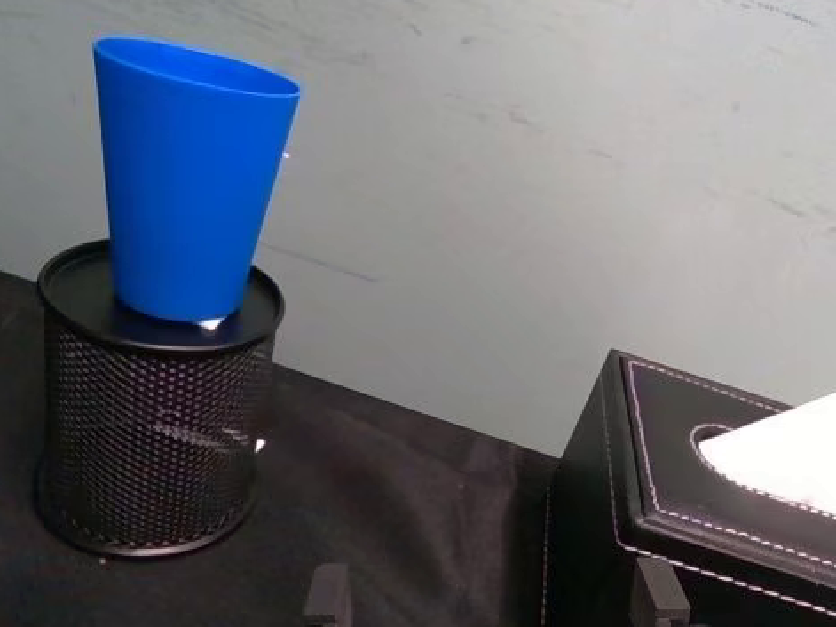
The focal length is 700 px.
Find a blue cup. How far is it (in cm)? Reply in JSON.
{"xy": [194, 178], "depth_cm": 20.9}
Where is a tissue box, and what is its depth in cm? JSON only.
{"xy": [762, 553], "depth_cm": 22.2}
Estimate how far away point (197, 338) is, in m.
0.232
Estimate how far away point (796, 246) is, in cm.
57.5
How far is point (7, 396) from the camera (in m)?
0.323
